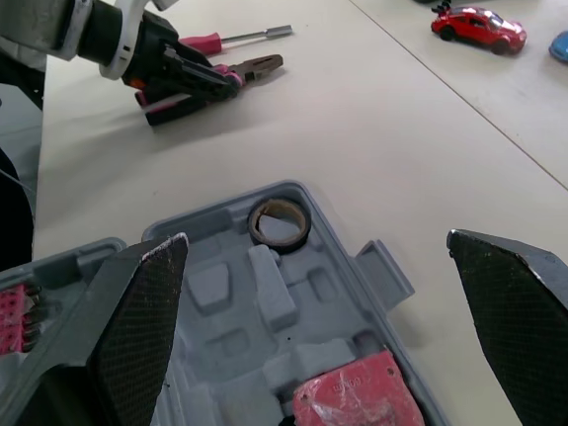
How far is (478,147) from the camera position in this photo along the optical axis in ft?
1.058

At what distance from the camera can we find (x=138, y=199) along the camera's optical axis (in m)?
0.313

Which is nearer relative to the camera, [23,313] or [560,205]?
[23,313]

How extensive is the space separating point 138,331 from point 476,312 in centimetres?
7.5

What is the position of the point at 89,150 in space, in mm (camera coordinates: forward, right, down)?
(358, -180, -58)

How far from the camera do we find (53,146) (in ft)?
1.203

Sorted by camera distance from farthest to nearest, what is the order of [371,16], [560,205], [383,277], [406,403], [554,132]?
[371,16], [554,132], [560,205], [383,277], [406,403]

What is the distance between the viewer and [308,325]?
0.226 meters

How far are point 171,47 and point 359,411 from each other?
0.315 m

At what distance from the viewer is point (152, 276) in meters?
0.079

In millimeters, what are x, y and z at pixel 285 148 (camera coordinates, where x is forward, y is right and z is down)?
(337, 2, -56)

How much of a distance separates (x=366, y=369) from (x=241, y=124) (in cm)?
24.9

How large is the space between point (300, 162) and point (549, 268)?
26.1cm

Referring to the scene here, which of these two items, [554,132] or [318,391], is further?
[554,132]

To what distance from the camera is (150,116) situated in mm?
362

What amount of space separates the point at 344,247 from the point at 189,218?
11.0 cm

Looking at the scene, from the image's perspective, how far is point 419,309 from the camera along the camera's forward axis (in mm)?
232

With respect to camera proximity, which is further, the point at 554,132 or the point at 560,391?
the point at 554,132

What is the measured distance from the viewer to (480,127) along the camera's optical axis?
0.338 meters

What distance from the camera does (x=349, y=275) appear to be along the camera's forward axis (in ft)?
0.780

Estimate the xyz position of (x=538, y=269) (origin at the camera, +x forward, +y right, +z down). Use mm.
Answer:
(71, 47, 10)

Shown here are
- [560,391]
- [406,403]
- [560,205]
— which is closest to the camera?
[560,391]
